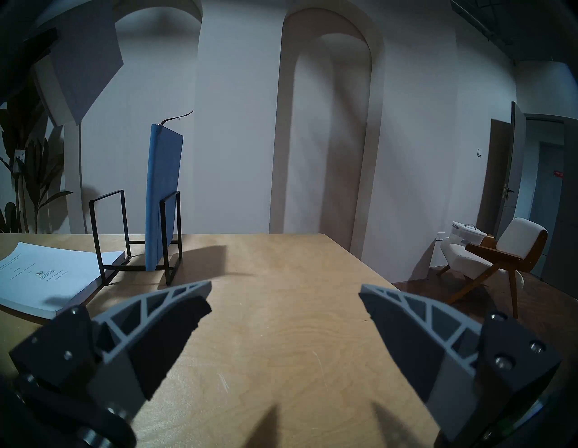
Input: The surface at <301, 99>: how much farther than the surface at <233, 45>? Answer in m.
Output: Looks like 0.38 m.
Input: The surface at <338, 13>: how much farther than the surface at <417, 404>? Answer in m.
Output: Looks like 1.25 m.
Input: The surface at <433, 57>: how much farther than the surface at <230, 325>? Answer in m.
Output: Looks like 1.26 m.
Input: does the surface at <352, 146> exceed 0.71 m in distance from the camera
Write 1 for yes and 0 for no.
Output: 1
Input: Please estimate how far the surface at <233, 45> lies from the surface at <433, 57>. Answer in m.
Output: I'd say 1.64 m.
